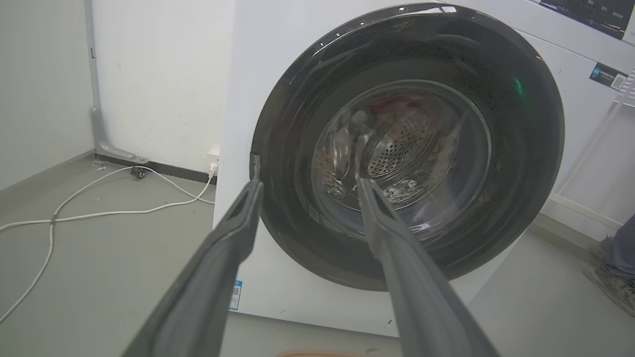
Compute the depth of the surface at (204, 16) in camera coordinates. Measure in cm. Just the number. 81.7
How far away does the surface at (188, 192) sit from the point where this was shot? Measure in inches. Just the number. 41.0
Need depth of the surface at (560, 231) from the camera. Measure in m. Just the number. 1.278
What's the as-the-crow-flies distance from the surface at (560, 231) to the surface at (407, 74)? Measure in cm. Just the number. 161.3
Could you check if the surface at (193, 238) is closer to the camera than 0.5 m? No.
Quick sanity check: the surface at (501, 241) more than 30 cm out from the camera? Yes.
